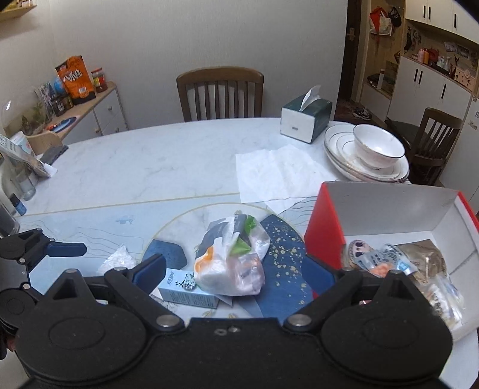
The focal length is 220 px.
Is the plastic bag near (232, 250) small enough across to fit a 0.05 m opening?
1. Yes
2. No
2.
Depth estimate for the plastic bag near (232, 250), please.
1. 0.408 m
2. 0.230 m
2.
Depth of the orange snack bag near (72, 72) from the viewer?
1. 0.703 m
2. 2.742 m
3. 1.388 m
1.
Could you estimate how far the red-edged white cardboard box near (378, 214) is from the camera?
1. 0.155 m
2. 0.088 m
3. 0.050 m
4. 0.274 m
4.
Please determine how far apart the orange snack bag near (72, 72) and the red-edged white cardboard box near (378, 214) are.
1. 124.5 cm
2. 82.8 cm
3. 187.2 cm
1.
